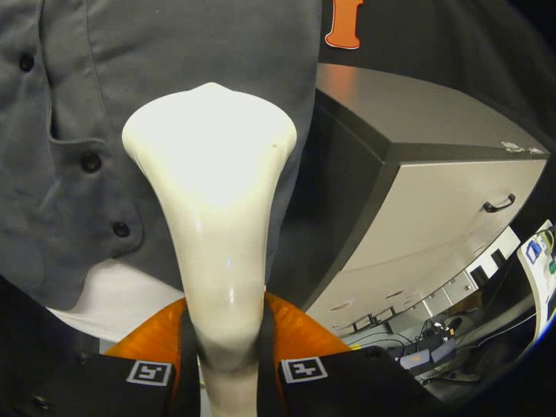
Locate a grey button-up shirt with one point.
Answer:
[128,62]

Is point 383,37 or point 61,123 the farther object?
point 383,37

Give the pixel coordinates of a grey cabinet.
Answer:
(445, 201)

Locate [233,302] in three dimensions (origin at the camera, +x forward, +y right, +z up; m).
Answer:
(0.115, -0.020, -0.054)

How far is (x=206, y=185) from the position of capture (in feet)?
0.383

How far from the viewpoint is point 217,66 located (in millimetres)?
140

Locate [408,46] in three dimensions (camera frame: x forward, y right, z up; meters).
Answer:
(0.811, 0.705, 0.851)

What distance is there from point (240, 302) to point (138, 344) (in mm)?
56

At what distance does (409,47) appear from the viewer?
81.8 centimetres

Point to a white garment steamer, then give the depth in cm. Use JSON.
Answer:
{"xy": [215, 217], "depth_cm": 11.7}

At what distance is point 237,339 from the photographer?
4.32 inches

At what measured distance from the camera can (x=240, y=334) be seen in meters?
0.111

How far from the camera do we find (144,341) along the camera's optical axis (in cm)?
8.6

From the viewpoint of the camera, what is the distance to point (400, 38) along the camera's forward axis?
0.778 meters

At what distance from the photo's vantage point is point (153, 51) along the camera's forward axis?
0.118 meters

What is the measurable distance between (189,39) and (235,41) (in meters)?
0.032

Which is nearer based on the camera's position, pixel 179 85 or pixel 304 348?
pixel 304 348

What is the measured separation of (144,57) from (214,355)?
0.705ft

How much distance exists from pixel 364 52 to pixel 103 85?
3.628 feet
